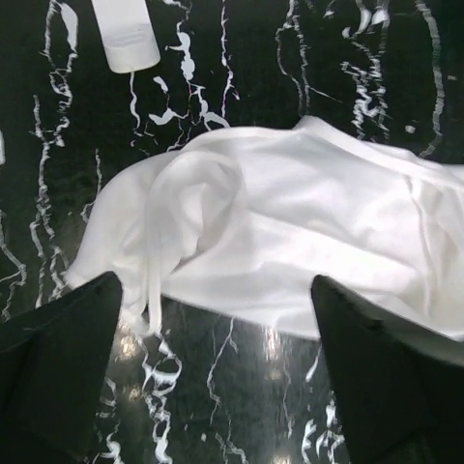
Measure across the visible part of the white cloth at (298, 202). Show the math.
Physical size ≈ 13.6 cm
Opposite edges: (298, 334), (299, 123)
Size in pixels = √((299 - 298)² + (334 - 123)²) = 211 px
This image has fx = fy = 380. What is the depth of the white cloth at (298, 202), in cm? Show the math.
Distance from the camera = focal length · physical size / size in pixels = 380 · 13.6 / 211 = 24.5 cm
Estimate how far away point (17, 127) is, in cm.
23.2
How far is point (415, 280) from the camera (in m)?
0.240
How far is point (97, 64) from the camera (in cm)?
23.1
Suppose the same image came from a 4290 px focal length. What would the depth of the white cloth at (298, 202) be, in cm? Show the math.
Distance from the camera = focal length · physical size / size in pixels = 4290 · 13.6 / 211 = 276.5 cm
